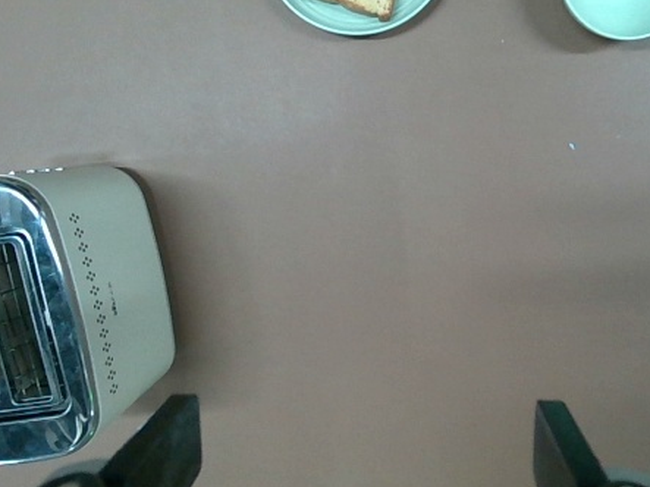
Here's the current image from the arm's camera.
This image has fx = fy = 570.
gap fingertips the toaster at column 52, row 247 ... 416 millimeters.
